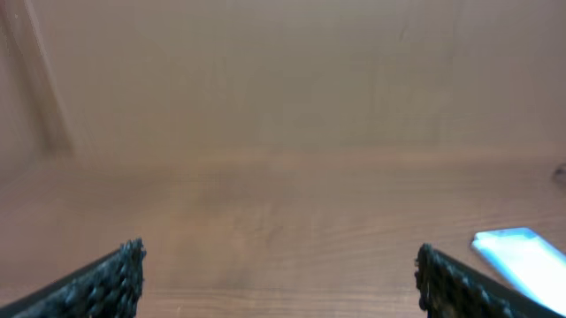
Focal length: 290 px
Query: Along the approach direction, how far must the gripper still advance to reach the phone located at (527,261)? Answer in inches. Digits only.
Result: 6
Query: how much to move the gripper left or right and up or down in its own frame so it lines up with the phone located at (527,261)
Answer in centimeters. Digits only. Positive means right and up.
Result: (27, -16)
